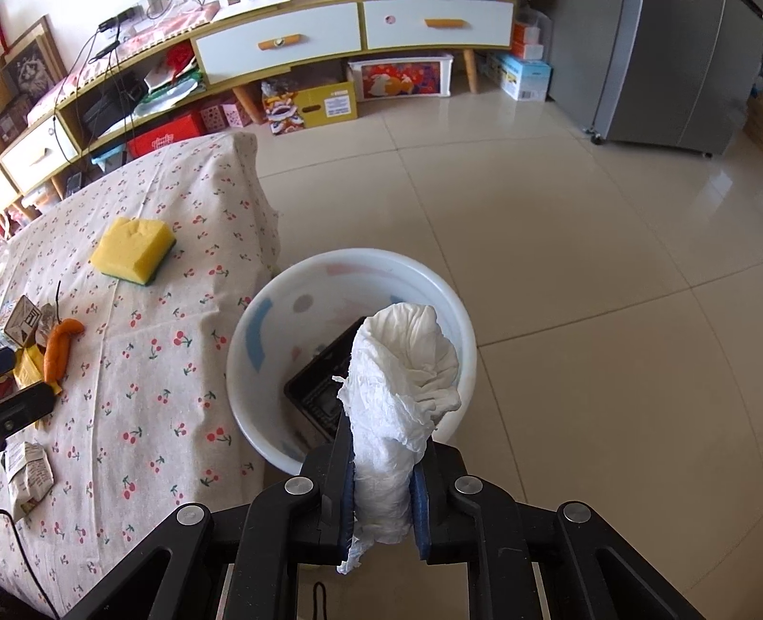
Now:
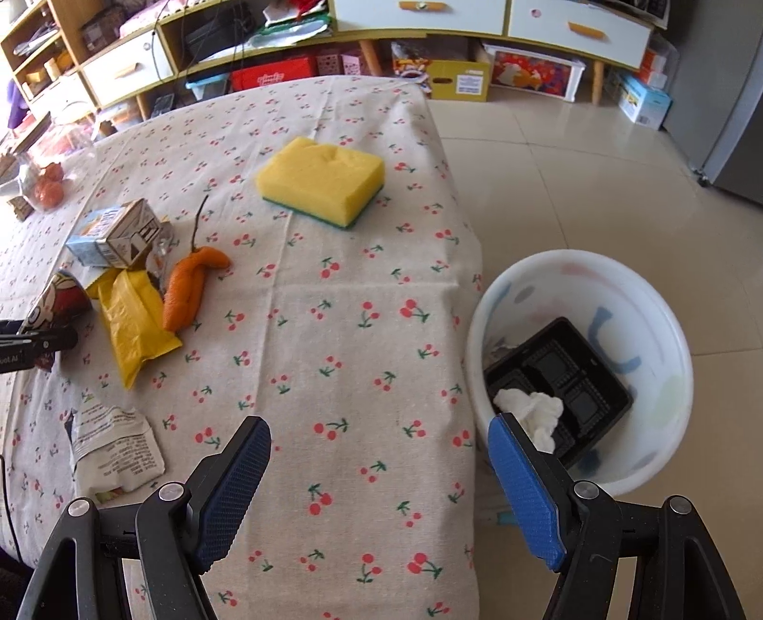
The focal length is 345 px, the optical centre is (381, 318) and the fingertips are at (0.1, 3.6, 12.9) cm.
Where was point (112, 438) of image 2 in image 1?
[24, 464]
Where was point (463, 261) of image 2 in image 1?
[229, 289]
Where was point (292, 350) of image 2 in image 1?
[112, 383]
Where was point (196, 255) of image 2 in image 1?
[58, 327]
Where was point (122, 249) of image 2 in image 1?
[15, 335]
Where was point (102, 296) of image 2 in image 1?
[16, 368]
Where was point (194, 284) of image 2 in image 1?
[61, 348]
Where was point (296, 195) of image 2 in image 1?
[111, 268]
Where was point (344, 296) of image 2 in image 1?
[140, 338]
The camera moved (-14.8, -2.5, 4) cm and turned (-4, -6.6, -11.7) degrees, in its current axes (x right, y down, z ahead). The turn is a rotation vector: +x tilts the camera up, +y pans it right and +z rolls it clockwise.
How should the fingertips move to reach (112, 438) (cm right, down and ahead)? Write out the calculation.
In image 1: (24, 464)
Lens distortion: too large to triangulate
Estimated depth ≈ 16.4 cm
Right of the camera ≈ -17.6 cm
Down from the camera ≈ 7.9 cm
Offset = (right, down, depth) - fingertips = (-17.6, 7.9, 16.4) - (0.1, 3.6, 12.9) = (-17.7, 4.3, 3.5) cm
Between the fingers? no
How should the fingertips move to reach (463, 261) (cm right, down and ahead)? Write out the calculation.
In image 1: (229, 289)
Lens distortion: too large to triangulate
Estimated depth ≈ 24.2 cm
Right of the camera ≈ 6.0 cm
Down from the camera ≈ -4.1 cm
Offset = (right, down, depth) - fingertips = (6.0, -4.1, 24.2) - (0.1, 3.6, 12.9) = (5.9, -7.7, 11.3) cm
Between the fingers? no
